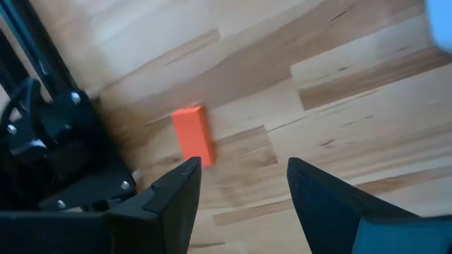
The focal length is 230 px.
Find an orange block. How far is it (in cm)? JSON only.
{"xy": [188, 117], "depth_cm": 22.8}
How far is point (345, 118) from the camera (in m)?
0.206
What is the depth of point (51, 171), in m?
0.204
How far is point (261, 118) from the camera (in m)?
0.223
